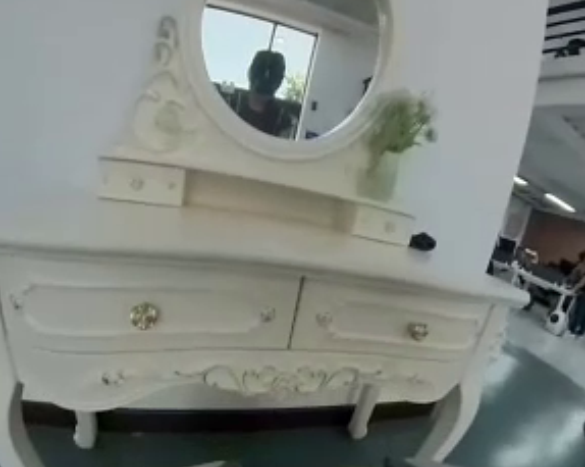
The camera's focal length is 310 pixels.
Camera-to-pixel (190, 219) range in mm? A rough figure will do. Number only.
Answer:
505
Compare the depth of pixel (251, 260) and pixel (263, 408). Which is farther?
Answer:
pixel (263, 408)
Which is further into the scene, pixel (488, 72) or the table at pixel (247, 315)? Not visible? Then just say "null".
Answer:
pixel (488, 72)
